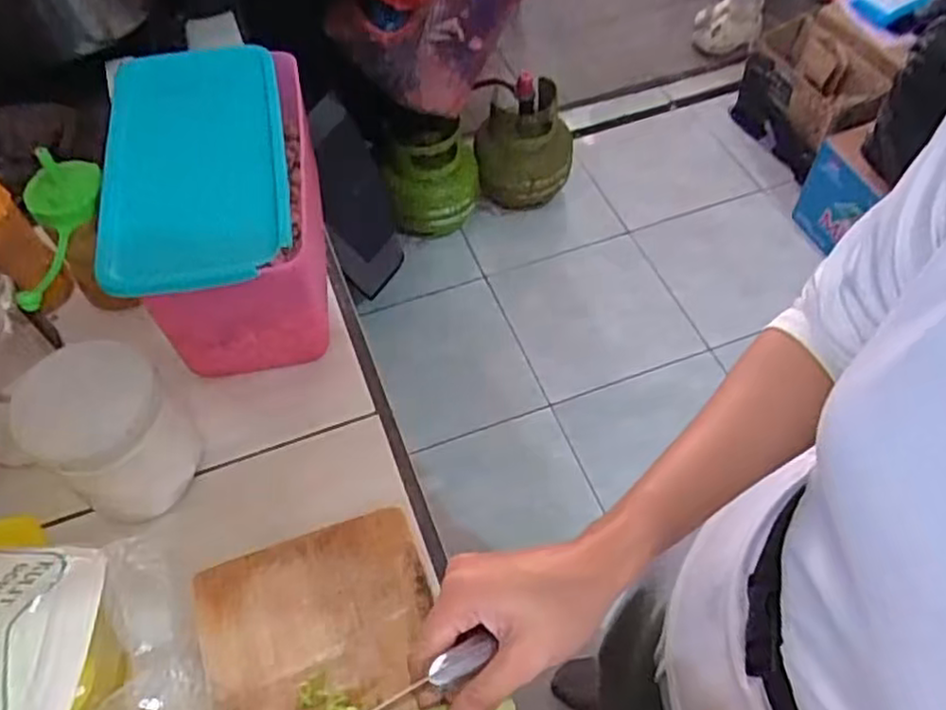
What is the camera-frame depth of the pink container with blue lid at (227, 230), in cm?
58.7
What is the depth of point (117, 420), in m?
0.448
